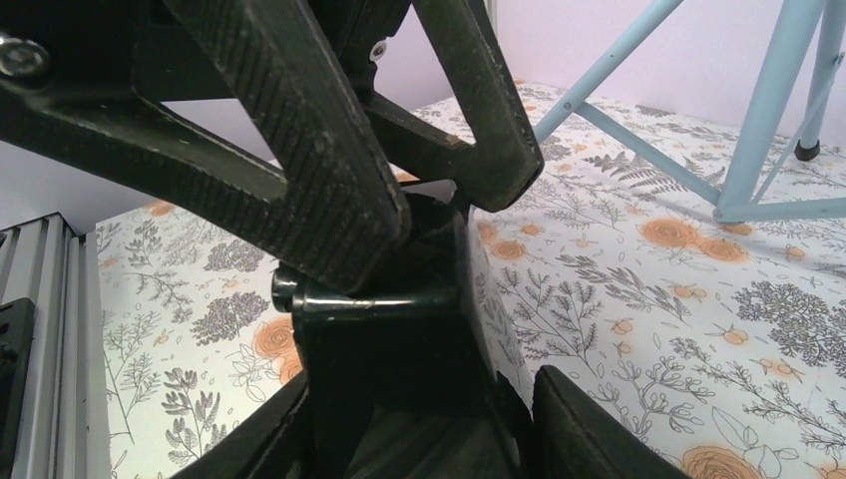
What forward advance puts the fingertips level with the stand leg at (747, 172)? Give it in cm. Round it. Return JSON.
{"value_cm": 22}
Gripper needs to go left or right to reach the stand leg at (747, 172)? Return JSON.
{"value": "right"}
